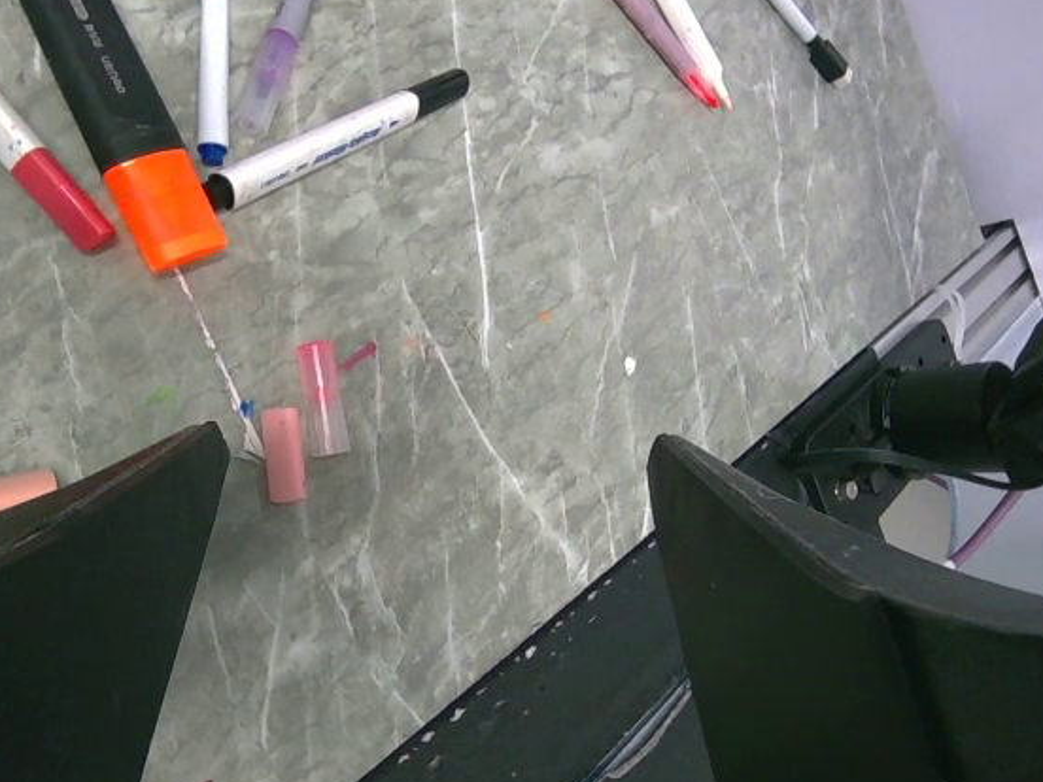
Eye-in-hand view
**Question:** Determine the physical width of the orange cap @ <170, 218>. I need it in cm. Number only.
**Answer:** 2.5

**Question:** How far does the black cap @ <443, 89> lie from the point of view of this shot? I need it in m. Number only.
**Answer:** 0.297

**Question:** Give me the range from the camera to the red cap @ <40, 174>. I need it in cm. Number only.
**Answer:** 21.1

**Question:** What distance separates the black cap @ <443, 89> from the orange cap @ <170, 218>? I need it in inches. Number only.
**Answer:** 5.0

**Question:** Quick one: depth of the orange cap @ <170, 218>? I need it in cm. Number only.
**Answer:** 22.4

